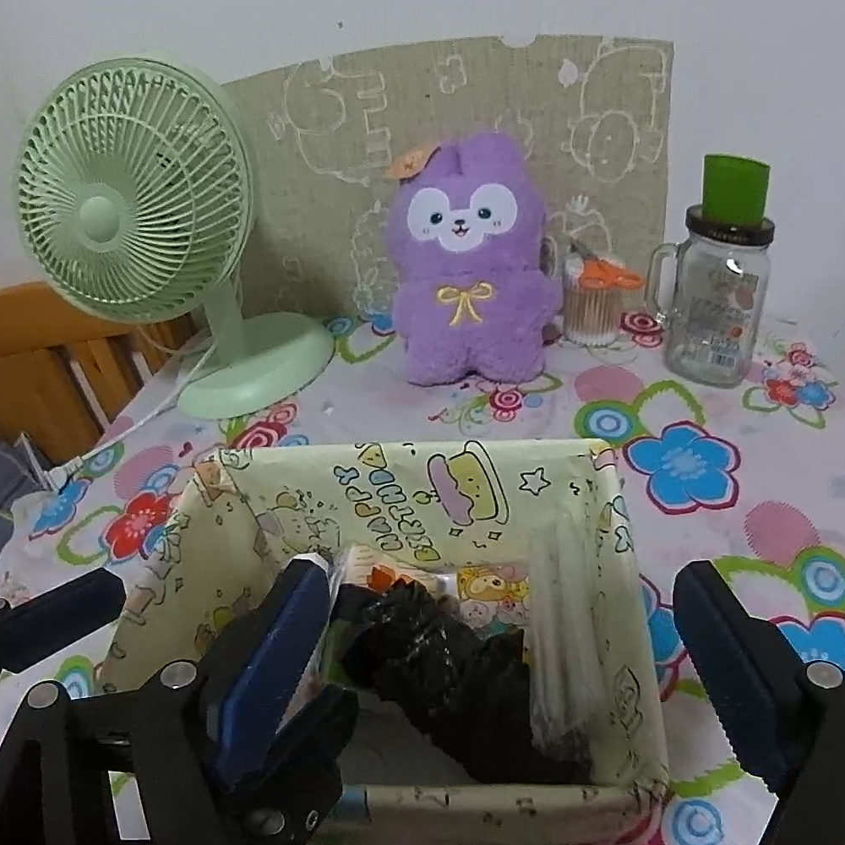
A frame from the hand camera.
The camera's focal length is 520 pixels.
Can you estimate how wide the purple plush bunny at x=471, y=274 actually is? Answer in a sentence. The physical width of the purple plush bunny at x=471, y=274 comes out to 12cm.
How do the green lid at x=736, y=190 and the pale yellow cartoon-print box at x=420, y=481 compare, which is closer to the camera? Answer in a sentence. Depth-wise, of the green lid at x=736, y=190 and the pale yellow cartoon-print box at x=420, y=481, the nearer is the pale yellow cartoon-print box.
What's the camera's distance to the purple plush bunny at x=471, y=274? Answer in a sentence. The purple plush bunny at x=471, y=274 lies at roughly 39cm from the camera.
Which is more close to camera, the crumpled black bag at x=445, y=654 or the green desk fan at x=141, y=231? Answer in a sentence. Of the two, the crumpled black bag at x=445, y=654 and the green desk fan at x=141, y=231, the one nearest the camera is the crumpled black bag.
